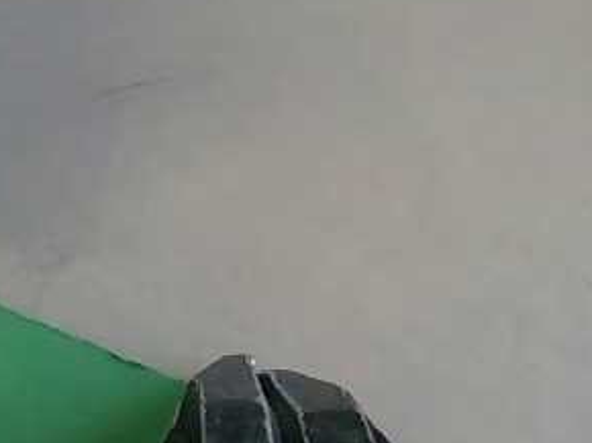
For point column 229, row 96 versus point column 45, row 186, the deeper object is point column 229, row 96.
Going straight from point column 45, row 186 to point column 184, row 243 covers 0.023 m.
The estimated depth of point column 456, row 225 from the camera is 0.137 m.
In camera coordinates, point column 184, row 243 has a depth of 0.121 m.
Seen from the camera, point column 245, row 41 lies at a depth of 0.155 m.
The depth at point column 29, row 252 is 0.113 m.
The segment joining point column 229, row 96 and point column 266, row 245 has a length of 0.033 m.
Point column 266, row 245 appears at a camera distance of 0.124 m.
